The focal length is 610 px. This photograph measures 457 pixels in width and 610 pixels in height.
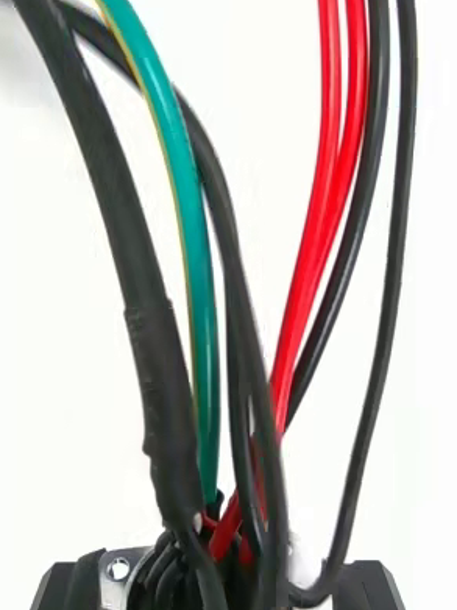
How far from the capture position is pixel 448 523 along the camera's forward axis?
0.17 metres

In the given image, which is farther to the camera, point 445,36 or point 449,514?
point 449,514

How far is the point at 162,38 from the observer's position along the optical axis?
0.12 m

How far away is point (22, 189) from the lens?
13.9 centimetres

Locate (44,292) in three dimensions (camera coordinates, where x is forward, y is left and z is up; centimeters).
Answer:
(14.9, 4.5, 0.3)

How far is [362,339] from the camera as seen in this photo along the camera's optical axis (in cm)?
14.6

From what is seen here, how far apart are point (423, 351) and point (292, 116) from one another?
6.3 centimetres

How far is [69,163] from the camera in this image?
13.5cm

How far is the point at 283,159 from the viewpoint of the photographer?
0.426 feet

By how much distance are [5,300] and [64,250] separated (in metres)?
0.02

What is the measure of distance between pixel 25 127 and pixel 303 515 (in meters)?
0.12

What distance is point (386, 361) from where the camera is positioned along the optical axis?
0.479ft

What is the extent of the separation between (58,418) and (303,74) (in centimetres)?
10.7

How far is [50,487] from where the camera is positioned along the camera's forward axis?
0.17 meters

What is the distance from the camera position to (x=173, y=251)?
145 mm

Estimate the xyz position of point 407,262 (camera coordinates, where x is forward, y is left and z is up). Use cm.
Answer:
(13.6, -4.0, 0.9)

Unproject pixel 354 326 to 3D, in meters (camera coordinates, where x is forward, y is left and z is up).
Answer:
(0.144, -0.030, -0.005)

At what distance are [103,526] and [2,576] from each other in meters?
0.04

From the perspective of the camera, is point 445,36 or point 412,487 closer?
point 445,36

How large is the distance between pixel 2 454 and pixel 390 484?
0.11 metres
